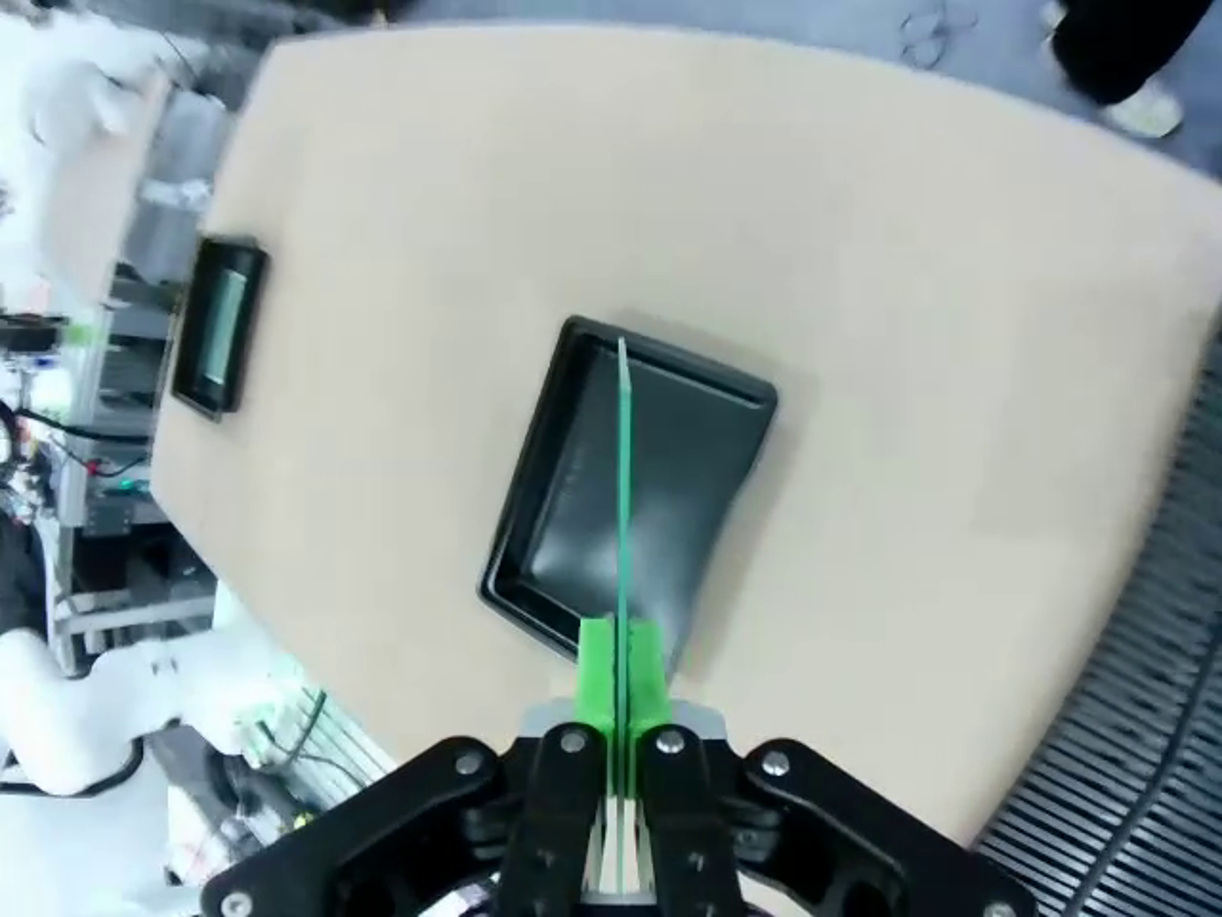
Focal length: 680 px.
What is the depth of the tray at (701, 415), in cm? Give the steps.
Actual size ≈ 18.8 cm
Edge pixels: (566, 654), (676, 349)
Size in pixels = √((676 - 566)² + (654 - 349)²) = 324 px
Depth = focal length × actual size / size in pixels = 680 × 18.8 / 324 = 39.5 cm
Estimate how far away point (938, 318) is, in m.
0.320
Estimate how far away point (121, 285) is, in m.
1.525
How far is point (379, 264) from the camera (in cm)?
52.3
